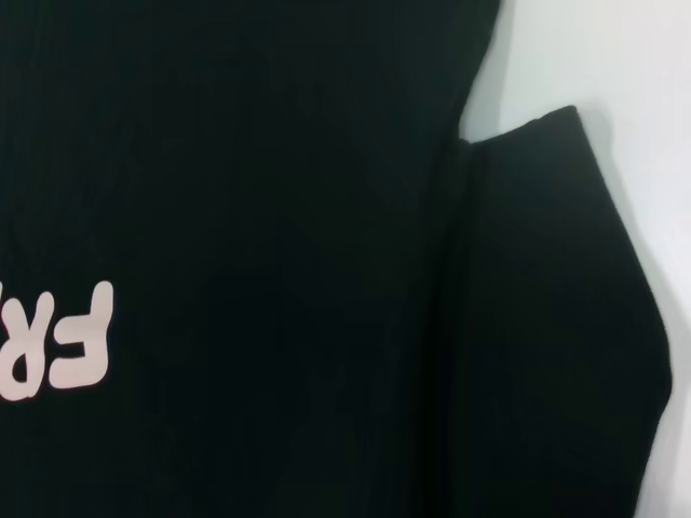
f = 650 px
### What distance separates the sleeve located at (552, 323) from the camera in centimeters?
About 20.9 cm from the camera.

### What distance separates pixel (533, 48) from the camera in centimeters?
About 24.1 cm from the camera.

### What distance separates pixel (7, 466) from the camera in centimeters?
About 29.2 cm from the camera.

